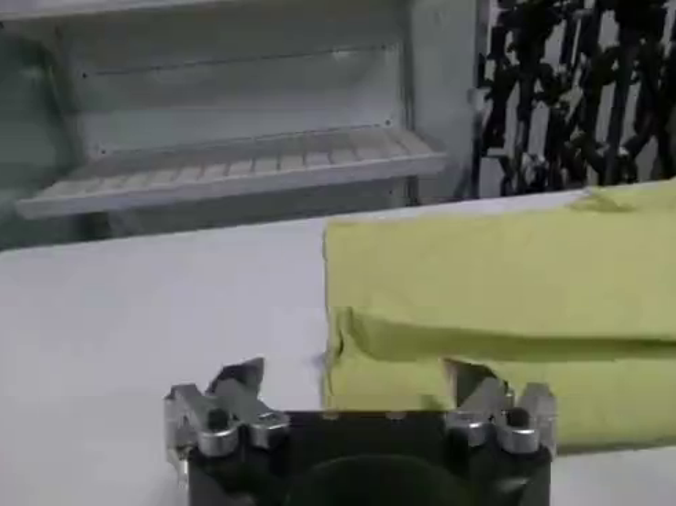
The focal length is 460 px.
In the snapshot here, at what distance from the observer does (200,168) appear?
3.445 feet

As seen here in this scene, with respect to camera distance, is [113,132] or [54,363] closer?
[54,363]

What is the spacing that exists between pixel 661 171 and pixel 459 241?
118.5cm

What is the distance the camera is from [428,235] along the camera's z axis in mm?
456

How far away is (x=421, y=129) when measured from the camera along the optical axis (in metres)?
1.138

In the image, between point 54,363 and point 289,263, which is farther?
point 289,263

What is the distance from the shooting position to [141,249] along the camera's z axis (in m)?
0.480

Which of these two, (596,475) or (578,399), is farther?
(578,399)

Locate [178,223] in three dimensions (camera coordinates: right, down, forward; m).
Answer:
(-0.472, -0.087, 1.330)

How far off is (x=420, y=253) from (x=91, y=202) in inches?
30.95

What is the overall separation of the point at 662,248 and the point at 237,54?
1095 mm

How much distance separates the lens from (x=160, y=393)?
0.273 m

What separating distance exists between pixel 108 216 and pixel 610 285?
129.0 cm

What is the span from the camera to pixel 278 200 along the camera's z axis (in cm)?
133.7

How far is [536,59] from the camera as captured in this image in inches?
41.33

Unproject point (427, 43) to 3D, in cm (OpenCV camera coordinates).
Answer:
(20.2, -47.5, 103.6)

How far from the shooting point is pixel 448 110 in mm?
957
